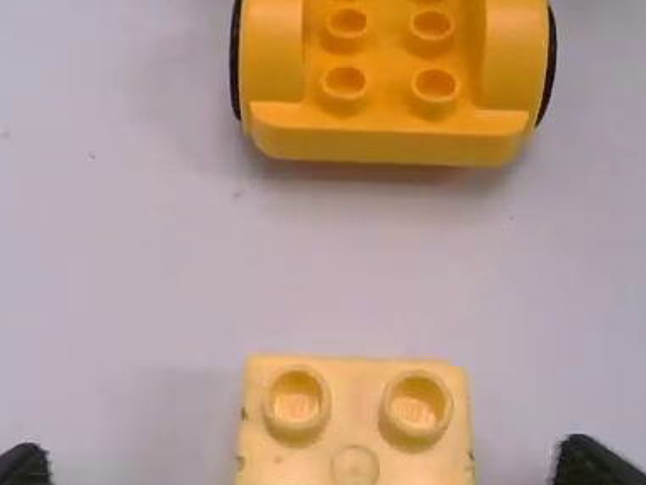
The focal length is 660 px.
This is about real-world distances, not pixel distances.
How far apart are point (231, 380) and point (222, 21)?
9.3cm

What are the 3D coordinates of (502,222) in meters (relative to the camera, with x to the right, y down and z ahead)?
(0.036, -0.004, 0.133)

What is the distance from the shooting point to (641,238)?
0.132 metres

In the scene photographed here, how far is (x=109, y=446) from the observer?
0.109 m

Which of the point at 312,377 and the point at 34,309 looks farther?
the point at 34,309

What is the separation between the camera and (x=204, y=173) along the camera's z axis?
0.455ft

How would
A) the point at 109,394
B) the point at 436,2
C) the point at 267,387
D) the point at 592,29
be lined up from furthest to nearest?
1. the point at 592,29
2. the point at 436,2
3. the point at 109,394
4. the point at 267,387

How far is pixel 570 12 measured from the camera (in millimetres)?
166

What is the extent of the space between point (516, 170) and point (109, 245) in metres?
0.085

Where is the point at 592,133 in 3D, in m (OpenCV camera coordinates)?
(0.059, -0.024, 0.146)

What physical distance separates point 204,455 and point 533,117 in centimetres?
8.4

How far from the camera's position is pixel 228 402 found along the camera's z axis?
0.113m

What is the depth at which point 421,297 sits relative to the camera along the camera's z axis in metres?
0.124

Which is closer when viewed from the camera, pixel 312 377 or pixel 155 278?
pixel 312 377

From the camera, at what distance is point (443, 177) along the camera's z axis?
139 millimetres

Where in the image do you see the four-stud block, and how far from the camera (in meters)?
(353, 468), 0.085 meters

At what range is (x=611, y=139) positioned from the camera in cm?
14.5

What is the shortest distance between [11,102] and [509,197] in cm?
11.3
